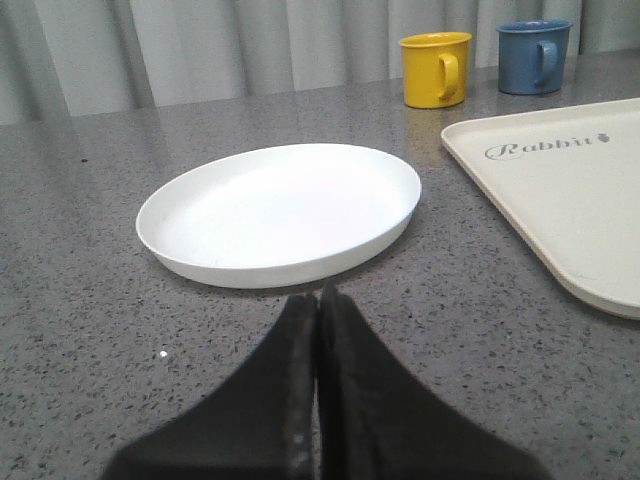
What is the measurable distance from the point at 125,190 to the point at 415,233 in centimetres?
25.5

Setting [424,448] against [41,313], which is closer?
[424,448]

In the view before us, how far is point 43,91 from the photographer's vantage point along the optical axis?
0.692 m

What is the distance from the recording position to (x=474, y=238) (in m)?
0.283

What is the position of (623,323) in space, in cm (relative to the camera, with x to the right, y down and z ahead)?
(12.7, 4.4, 20.8)

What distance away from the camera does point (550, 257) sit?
0.786 feet

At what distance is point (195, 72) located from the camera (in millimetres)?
674

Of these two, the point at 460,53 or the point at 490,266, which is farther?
the point at 460,53

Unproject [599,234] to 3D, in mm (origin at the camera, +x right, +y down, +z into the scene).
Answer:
(151, 9, 267)

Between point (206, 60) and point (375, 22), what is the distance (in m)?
0.238

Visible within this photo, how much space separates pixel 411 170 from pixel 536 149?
0.397 ft

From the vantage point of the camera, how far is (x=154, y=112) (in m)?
0.664

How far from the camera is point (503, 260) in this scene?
0.259 metres

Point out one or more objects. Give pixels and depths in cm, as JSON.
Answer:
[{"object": "white plate", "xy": [281, 210], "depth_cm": 34.7}]

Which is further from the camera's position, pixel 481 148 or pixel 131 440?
pixel 481 148

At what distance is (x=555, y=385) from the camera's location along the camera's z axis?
18.3 centimetres

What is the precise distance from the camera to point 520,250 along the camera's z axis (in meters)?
0.266

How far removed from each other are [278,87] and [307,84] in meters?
0.043
